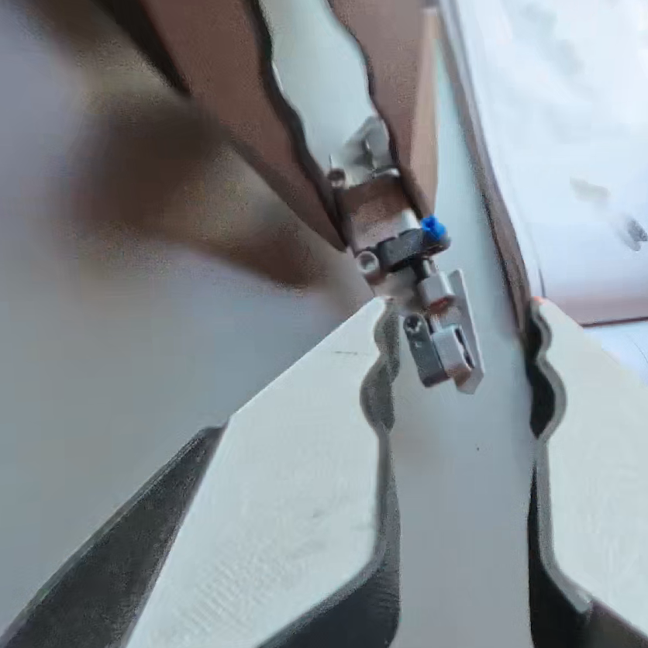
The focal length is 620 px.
Q: Could you tell me how far apart the assembly at 442,336 and pixel 295,598 really are in cm?
A: I'd say 12.7 centimetres.
Q: Depth estimate for the assembly at 442,336, please. (in cm)
A: Maybe 18.7 centimetres.
Q: Find the depth of the open white instruction booklet at 607,183. (in cm)
A: Maybe 25.4 centimetres.
Q: Please tell me the depth of pixel 357,563 as seen from the camera. (in cm)
A: Close to 7.2 centimetres.
Q: is the camera less than 3 centimetres away from pixel 295,598
(Y/N)
A: N
Q: How far is the open white instruction booklet at 607,183 away from pixel 357,563 in cm?
A: approx 23.5 centimetres
